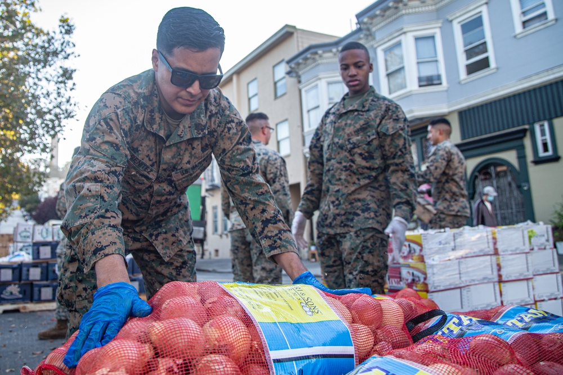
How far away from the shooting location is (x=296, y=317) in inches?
51.8

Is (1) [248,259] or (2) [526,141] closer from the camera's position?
(1) [248,259]

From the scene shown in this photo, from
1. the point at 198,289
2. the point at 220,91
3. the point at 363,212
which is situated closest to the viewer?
the point at 198,289

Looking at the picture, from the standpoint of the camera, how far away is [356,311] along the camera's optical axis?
1493mm

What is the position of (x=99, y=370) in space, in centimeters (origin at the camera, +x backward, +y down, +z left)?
(-102, 46, 46)

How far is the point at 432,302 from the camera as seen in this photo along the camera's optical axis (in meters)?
2.04

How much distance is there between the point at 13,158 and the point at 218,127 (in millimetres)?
9718

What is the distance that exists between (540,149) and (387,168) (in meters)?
9.83

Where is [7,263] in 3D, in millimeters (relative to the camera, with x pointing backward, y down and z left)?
(-7277, 1379, 4943)

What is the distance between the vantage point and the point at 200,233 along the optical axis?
1434cm

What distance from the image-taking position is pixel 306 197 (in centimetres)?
364

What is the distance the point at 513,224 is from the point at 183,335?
12.3 meters

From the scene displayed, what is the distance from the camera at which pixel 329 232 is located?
317 centimetres

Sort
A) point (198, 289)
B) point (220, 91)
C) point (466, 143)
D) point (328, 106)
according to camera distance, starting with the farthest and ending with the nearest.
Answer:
point (328, 106) > point (466, 143) > point (220, 91) > point (198, 289)

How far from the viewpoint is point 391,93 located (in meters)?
14.2

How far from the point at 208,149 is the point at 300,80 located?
57.9ft

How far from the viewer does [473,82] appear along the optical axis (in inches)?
492

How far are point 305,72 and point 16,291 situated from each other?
14783 millimetres

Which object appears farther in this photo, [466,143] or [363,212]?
[466,143]

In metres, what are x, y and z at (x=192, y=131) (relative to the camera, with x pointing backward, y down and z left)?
(-2.23, -0.31, 0.49)

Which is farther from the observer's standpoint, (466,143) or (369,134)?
(466,143)

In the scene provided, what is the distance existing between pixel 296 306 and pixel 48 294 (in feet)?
25.0

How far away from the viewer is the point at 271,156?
4980mm
